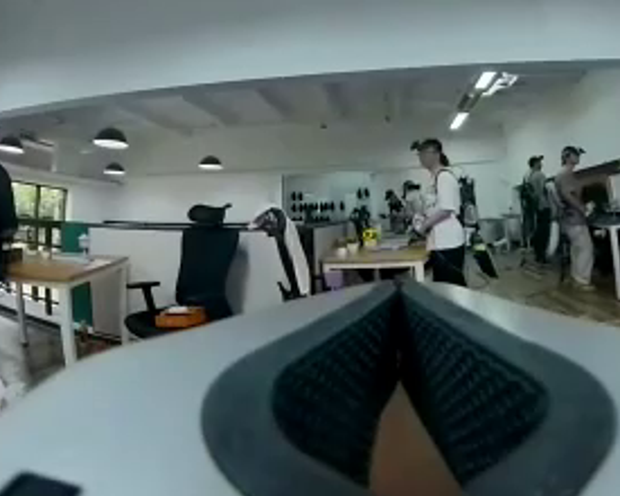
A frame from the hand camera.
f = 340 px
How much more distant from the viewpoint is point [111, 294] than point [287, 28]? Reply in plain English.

Point [111, 294] is farther by 1.6 ft.

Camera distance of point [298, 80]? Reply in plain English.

About 8.1 ft.

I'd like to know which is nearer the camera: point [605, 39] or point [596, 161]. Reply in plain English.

That would be point [605, 39].

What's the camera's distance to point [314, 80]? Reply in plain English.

About 8.1 ft.

